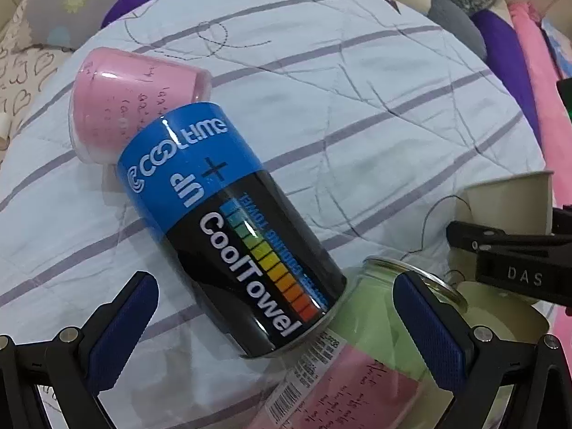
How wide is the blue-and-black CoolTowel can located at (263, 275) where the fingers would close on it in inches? about 2.0 inches
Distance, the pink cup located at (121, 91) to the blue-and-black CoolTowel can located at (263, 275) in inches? about 4.0 inches
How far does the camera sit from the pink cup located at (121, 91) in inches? about 4.5 inches
